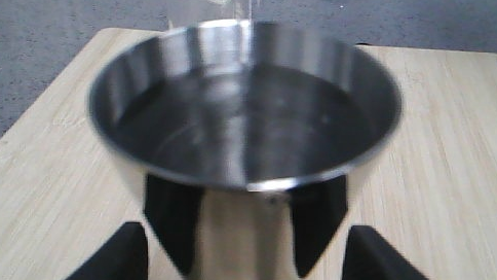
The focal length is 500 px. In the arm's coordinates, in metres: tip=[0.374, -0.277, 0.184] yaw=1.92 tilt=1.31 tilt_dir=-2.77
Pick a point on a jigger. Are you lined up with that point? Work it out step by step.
Jigger: at (242, 156)
Spot straight below the gripper: (247, 258)
Error right in the picture ~ 0.001 m
Error up in the picture ~ -0.007 m (measured in the arm's xy plane; from this camera angle, the point appears above the landing spot)
Picture right, in the arm's axes = (cos(yaw), sin(yaw)) = (cos(1.92), sin(1.92)) = (-0.342, 0.940)
Picture up, in the arm's axes = (-sin(yaw), cos(yaw)) = (-0.940, -0.342)
Move = error right * picture right + error up * picture up = 0.001 * (-0.342, 0.940) + (-0.007) * (-0.940, -0.342) = (0.006, 0.003) m
Goal = tip + move = (0.374, -0.277) + (0.006, 0.003) = (0.380, -0.274) m
Length of the move = sqrt(0.006**2 + 0.003**2) = 0.007 m
Lined up (within 0.02 m)? 0.007 < 0.02, so yes
